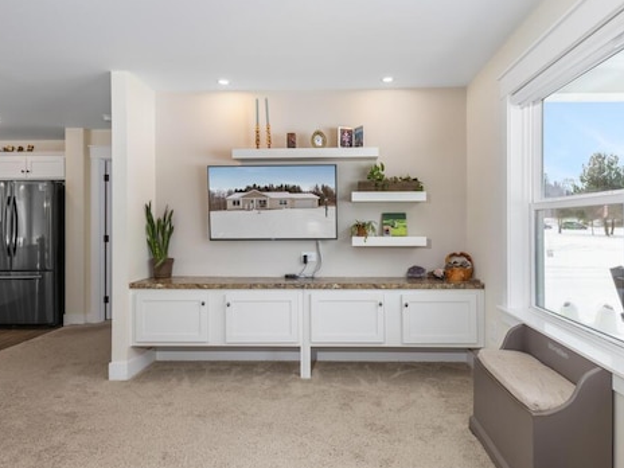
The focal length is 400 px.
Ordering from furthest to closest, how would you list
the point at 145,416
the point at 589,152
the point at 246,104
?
1. the point at 246,104
2. the point at 145,416
3. the point at 589,152

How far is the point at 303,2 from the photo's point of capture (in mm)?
2209

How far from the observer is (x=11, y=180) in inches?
197

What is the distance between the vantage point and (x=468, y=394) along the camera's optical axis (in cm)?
281

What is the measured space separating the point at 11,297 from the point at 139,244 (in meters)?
2.65

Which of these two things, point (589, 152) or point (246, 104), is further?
point (246, 104)

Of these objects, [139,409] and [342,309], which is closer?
[139,409]

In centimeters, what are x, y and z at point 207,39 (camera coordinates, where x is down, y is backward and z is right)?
(-128, -268, -68)

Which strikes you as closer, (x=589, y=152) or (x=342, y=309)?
(x=589, y=152)

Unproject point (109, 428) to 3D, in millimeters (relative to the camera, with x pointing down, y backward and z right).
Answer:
(1148, -2397, -1192)

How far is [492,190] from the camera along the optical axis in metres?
2.88

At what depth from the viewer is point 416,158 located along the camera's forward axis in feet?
11.7

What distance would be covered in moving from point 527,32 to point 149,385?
3523 mm

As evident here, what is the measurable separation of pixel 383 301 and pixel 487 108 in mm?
1673

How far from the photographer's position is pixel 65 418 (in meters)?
2.53

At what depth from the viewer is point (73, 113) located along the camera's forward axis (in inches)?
175

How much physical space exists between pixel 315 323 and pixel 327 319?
0.10m

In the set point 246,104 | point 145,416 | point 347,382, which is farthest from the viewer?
point 246,104

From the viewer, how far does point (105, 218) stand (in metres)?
5.22

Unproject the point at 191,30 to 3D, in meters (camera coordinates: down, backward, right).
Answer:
(-1.28, -2.55, -0.75)

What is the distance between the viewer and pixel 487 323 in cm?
302

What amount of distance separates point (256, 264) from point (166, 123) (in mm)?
1537

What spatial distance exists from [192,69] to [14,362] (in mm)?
3019
